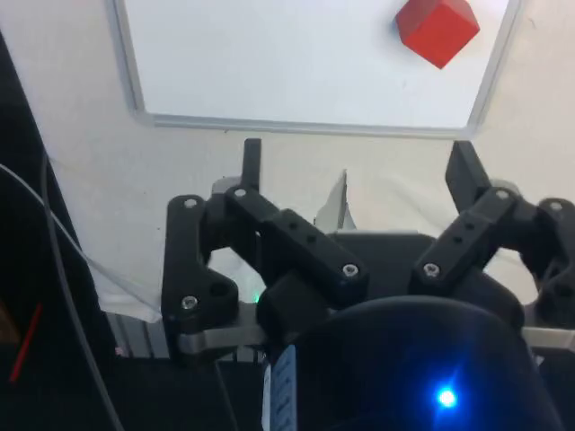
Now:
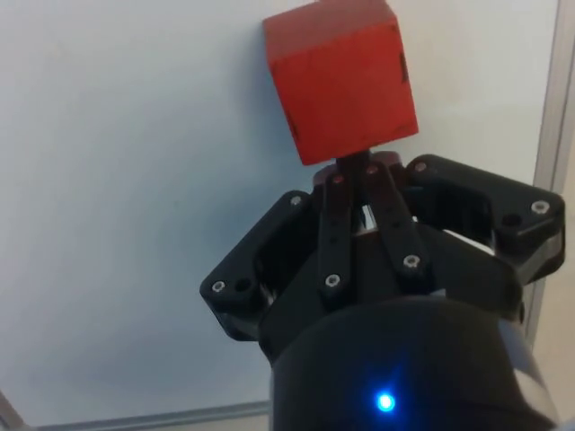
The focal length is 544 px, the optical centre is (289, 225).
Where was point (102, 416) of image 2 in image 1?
[197, 114]
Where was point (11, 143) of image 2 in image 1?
out of view
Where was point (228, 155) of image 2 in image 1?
out of view
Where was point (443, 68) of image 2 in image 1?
out of view
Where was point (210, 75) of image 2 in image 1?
out of view
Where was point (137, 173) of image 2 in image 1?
out of view
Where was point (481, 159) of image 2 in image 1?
out of view
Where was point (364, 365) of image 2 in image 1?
on the gripper
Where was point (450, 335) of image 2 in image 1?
on the gripper
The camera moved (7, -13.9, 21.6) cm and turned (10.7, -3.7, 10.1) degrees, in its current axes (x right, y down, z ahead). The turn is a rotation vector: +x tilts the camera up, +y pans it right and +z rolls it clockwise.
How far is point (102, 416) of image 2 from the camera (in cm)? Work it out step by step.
In image 1: (197, 114)
Lens distortion: small
With the camera's turn undone = (197, 114) rotated by (-10.7, 3.7, -10.1) degrees = (225, 231)
Parallax in y = 231 - 416 = -185 px
Pixels from centre = 231 - 225 = 6 px
Depth = (focal length · move down - pixels from centre · move ahead) / parallax = (544 · (-13.9) - 6 · 21.6) / (-185) = (-7561.6 - 129.6) / (-185) = -7691.2 / (-185) = 41.6 cm
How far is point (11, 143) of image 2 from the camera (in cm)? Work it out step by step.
In image 1: out of view, so can't triangulate
Depth by eye ≈ 27.7 cm
